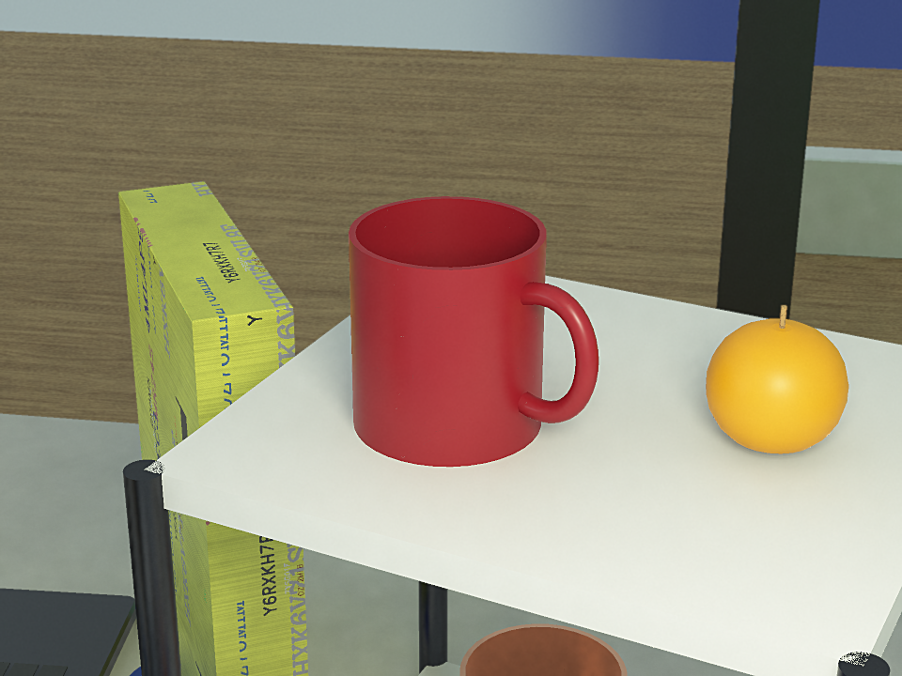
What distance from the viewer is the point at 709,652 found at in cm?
64.7

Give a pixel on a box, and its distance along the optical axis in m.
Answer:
(183, 380), 0.914 m

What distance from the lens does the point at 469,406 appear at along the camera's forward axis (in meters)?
0.738

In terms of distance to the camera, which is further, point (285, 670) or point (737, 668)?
point (285, 670)

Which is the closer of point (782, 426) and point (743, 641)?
point (743, 641)

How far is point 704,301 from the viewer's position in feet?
11.744

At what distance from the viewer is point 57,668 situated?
1.088 meters

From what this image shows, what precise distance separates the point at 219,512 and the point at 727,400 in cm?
22.6

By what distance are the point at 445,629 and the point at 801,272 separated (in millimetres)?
2774

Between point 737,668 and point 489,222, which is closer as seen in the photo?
point 737,668

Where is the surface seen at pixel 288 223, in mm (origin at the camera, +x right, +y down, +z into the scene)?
(-379, -267, 3977)

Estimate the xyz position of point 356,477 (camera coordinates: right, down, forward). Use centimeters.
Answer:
(-4.1, 6.1, 74.1)

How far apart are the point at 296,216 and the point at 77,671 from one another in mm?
2980

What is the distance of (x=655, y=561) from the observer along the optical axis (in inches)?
26.81

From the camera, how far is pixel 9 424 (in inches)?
55.59

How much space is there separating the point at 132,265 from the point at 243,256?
0.369ft

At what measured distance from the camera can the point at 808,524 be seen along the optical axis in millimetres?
707

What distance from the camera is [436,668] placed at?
1.082 m
